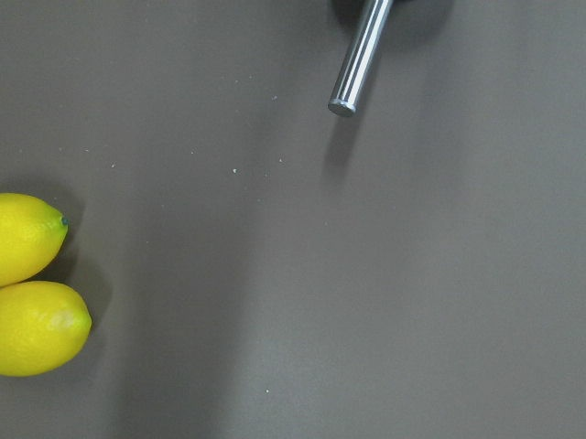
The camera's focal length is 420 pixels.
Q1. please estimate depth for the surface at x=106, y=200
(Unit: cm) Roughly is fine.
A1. About 34 cm from the camera.

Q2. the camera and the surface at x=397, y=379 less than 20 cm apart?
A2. no

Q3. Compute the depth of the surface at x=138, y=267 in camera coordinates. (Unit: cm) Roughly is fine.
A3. About 34 cm.

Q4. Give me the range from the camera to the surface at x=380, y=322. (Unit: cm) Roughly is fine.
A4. The surface at x=380, y=322 sits about 33 cm away.

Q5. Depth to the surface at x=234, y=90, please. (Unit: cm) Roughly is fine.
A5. I'd say 33 cm.

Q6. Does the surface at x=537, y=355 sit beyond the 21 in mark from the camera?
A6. no

